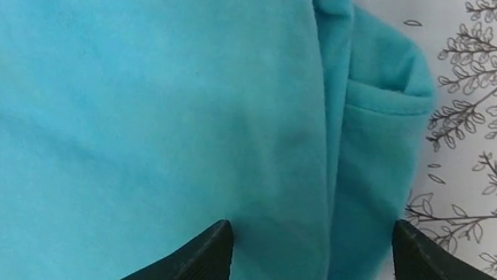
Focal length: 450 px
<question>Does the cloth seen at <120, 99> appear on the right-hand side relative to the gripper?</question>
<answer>no</answer>
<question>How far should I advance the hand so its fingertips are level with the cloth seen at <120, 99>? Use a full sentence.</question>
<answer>Counting only the direction the gripper points, the cloth seen at <120, 99> is ahead of the jaw tips by 0.027 metres.</answer>
